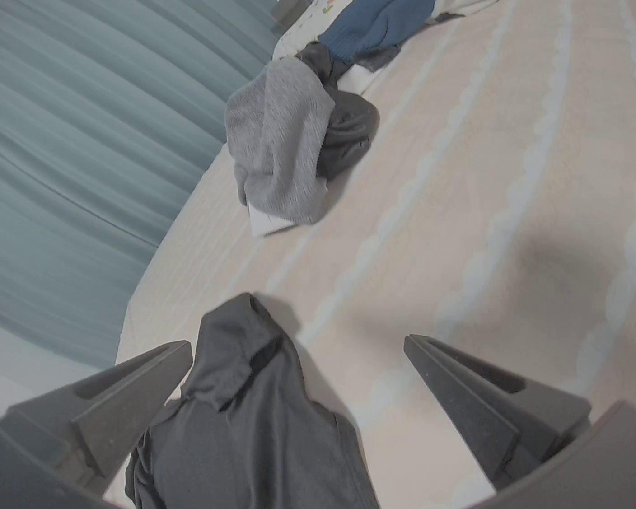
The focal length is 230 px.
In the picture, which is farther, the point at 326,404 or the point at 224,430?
the point at 224,430

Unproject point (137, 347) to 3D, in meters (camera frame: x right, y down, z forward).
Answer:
(-0.536, 0.299, 0.566)

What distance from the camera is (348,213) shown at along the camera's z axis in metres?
0.211

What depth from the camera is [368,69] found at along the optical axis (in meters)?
0.283

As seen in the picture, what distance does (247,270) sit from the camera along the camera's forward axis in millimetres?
293

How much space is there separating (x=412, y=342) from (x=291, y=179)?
165 millimetres

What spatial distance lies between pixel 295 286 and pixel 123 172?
1.418m

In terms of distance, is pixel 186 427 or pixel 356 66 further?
pixel 356 66

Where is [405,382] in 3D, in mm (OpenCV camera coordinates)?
(51, 74, 124)

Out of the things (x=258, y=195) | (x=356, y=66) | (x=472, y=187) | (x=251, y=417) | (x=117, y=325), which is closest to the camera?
(x=472, y=187)

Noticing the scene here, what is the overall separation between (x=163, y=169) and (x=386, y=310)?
1434 mm

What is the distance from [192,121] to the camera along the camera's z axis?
1.059m

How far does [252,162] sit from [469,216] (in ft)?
0.689

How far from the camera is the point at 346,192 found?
0.737 ft

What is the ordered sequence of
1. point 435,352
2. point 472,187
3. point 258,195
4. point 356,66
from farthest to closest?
1. point 356,66
2. point 258,195
3. point 472,187
4. point 435,352

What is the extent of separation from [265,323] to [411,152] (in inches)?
7.39

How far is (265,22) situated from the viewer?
0.962 meters

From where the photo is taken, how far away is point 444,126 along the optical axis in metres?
0.171

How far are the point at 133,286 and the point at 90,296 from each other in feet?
1.254

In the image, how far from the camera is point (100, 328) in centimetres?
138.4

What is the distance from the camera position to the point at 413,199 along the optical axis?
6.65 inches

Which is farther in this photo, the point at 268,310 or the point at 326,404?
the point at 268,310

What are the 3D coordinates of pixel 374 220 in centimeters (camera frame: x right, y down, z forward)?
(4.7, -2.7, 18.8)
